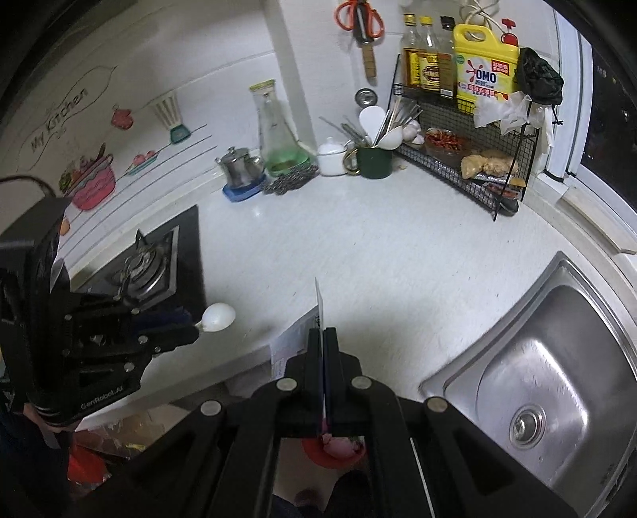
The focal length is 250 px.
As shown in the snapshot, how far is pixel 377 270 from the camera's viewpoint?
351 millimetres

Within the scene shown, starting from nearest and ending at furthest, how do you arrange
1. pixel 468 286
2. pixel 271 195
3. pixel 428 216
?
pixel 468 286 < pixel 428 216 < pixel 271 195

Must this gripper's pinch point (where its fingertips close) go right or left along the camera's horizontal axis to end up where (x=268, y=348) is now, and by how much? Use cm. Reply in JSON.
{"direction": "left", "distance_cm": 7.2}

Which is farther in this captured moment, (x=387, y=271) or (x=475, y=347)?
(x=387, y=271)

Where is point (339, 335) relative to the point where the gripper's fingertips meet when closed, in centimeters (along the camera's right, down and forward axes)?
(2.4, 4.1, 17.0)

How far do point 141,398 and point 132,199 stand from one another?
546 millimetres

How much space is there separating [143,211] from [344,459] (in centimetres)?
104.9

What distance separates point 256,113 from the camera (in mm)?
540

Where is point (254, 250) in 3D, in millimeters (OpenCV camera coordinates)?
(-119, -43, 431)

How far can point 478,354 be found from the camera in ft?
0.776

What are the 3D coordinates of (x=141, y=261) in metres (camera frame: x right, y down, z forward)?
(-0.389, -0.026, 0.424)

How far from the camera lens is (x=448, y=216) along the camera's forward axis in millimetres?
396

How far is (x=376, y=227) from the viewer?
1.345ft

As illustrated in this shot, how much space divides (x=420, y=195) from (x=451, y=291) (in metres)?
0.238

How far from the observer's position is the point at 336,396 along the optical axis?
0.248 feet

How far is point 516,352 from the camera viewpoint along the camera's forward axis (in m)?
0.224

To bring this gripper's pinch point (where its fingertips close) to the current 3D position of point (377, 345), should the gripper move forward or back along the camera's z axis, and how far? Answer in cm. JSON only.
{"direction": "forward", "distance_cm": 15.1}

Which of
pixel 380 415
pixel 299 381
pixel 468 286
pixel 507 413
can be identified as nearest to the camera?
pixel 380 415

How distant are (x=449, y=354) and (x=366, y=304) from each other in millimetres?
129

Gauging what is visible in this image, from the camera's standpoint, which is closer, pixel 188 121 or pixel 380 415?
pixel 380 415

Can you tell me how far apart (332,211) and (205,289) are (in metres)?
0.277

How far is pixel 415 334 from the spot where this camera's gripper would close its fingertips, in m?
0.192

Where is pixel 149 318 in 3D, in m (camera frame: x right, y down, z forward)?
(-0.127, 0.033, 0.146)

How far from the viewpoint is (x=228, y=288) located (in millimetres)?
385

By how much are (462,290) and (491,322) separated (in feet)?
0.211

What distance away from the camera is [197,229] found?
51.3 cm

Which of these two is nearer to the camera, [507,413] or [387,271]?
[507,413]
